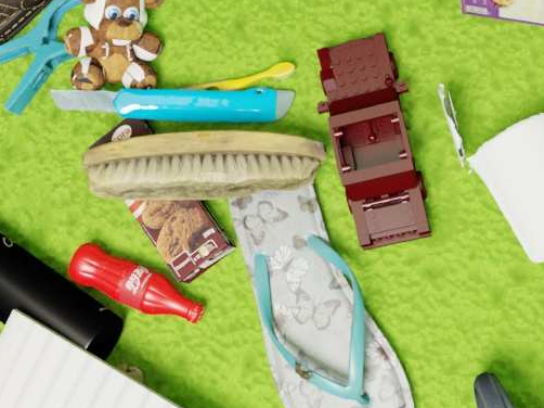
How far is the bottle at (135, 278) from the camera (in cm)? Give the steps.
Edges: (72, 257), (201, 316)
Real span across the line of sight ≈ 11.9 cm
Span in the image = √((201 − 72)² + (316 − 257)²) = 142 px
Focal length ≈ 990 px
Depth = focal length × real span / span in the image = 990 × 11.9 / 142 = 83.0 cm
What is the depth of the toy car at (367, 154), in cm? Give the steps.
Edges: (350, 40), (392, 244)
Real span across the line of sight ≈ 16.4 cm
Span in the image = √((392 − 350)² + (244 − 40)²) = 208 px
Depth = focal length × real span / span in the image = 990 × 16.4 / 208 = 78.1 cm
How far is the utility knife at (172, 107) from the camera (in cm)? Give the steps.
Edges: (55, 104), (291, 104)
Real span across the line of sight ≈ 19.9 cm
Span in the image = 291 − 55 = 236 px
Depth = focal length × real span / span in the image = 990 × 19.9 / 236 = 83.5 cm
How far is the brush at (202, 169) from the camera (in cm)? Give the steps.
Edges: (80, 161), (324, 161)
Real span across the line of sight ≈ 19.4 cm
Span in the image = 324 − 80 = 244 px
Depth = focal length × real span / span in the image = 990 × 19.4 / 244 = 78.7 cm
